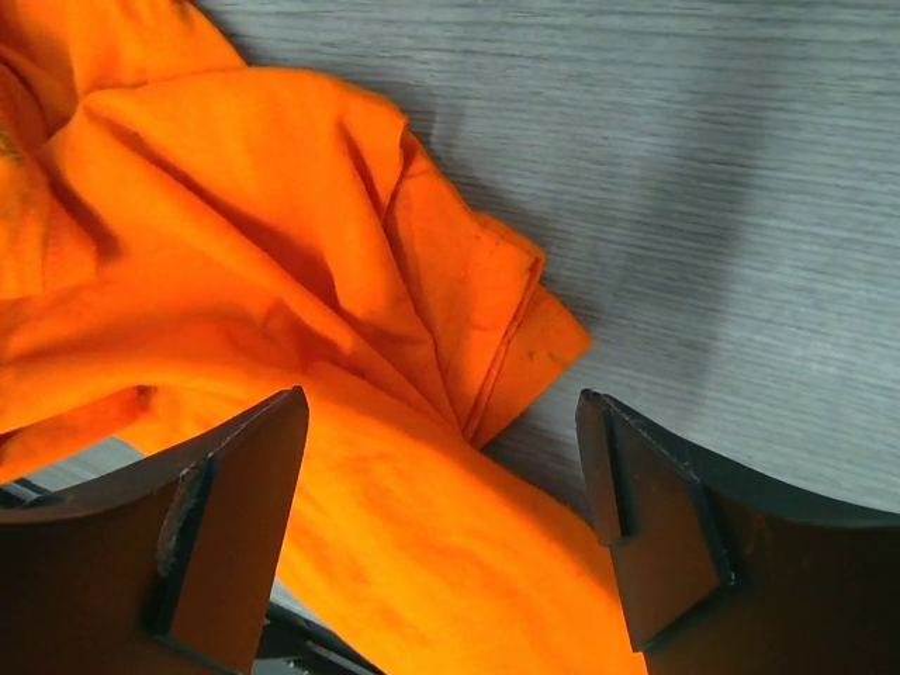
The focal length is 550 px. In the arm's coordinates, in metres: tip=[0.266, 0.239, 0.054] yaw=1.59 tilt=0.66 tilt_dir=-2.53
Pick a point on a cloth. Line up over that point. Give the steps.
Cloth: pixel (229, 232)
Where the gripper would land: (480, 365)
Gap right in the image ≈ -0.080 m
Gap up in the image ≈ 0.040 m
Image right, in the arm's axes = (cos(yaw), sin(yaw)) = (cos(1.59), sin(1.59)) = (-0.019, 1.000)
Image up, in the arm's axes = (-sin(yaw), cos(yaw)) = (-1.000, -0.019)
Move = gap right · image right + gap up · image up = -0.080 · (-0.019, 1.000) + 0.040 · (-1.000, -0.019) = (-0.038, -0.081) m
Goal = tip + move = (0.266, 0.239) + (-0.038, -0.081) = (0.228, 0.158) m
Length of the move = √((-0.038)² + (-0.081)²) = 0.089 m
Already lined up (within 0.02 m)? 0.089 ≥ 0.02, so no
